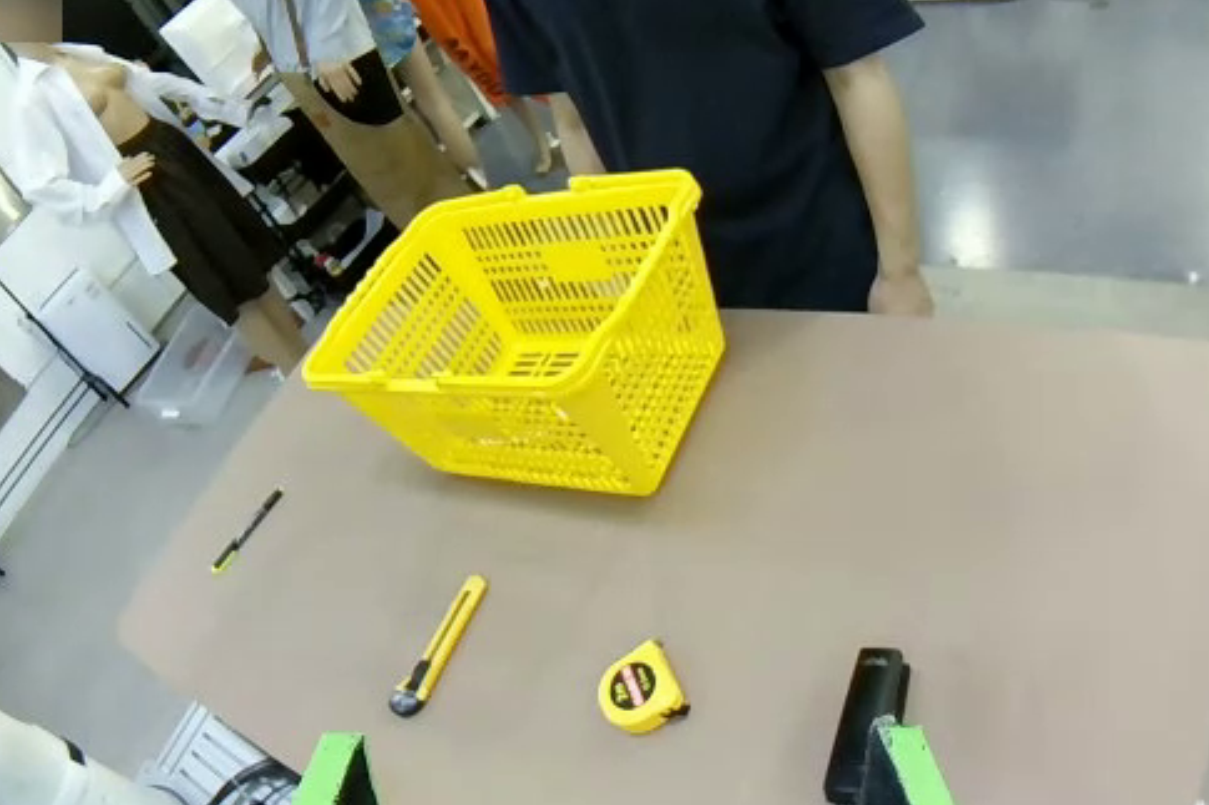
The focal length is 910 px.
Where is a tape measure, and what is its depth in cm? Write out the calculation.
Location: (641, 691)
Opposite edges: (601, 714), (675, 672)
Span in pixels = sqrt((675 - 601)^2 + (714 - 672)^2) = 85 px
Real span: about 6.3 cm
Distance from the camera = focal length * real span / span in pixels = 910 * 6.3 / 85 = 67.4 cm
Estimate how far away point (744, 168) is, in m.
0.925
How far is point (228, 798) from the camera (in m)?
0.984
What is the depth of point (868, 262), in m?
1.023
